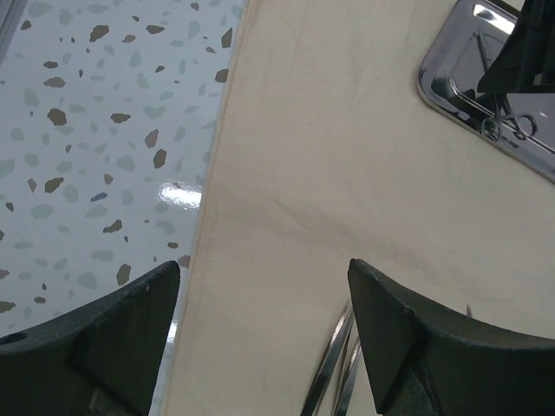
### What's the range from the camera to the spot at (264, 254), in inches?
13.1 in, roughly.

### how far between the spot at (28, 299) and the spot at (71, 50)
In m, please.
About 0.255 m.

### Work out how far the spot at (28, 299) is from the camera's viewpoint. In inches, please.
Somewhere near 12.2 in.

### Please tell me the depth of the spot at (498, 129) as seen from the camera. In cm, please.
It's 37.4 cm away.

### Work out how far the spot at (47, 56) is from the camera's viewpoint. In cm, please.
It's about 34.9 cm away.

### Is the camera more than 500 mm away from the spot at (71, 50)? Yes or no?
no

